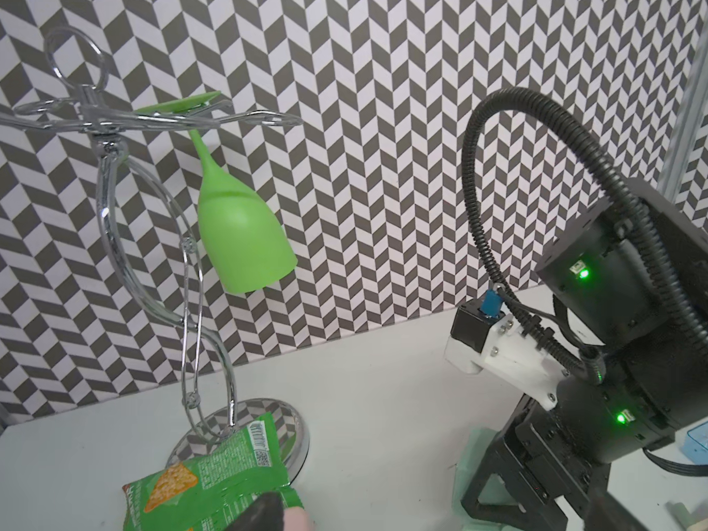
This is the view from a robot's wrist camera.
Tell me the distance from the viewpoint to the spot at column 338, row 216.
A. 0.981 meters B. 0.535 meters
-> B
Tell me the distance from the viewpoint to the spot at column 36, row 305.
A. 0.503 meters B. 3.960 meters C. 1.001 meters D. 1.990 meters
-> A
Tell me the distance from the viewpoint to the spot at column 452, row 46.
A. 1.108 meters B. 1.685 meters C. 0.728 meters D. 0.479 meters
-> D
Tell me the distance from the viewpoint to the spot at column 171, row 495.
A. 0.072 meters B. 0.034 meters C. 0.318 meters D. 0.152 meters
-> C
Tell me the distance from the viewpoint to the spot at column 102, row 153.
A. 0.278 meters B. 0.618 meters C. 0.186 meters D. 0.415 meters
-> A
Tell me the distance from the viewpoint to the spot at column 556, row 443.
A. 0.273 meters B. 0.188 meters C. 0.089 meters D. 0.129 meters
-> B
